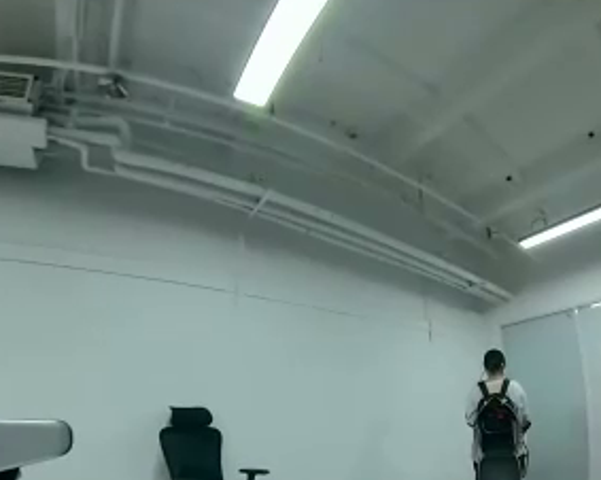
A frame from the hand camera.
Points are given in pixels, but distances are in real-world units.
> Estimate the distance that separates the spot at pixel (100, 391) and the spot at pixel (292, 71).
2.88 m.
> what depth is the spot at pixel (374, 109) at
3.08 m.
> what's the real distance the spot at pixel (374, 109) to the spot at pixel (308, 98)
0.61 m.
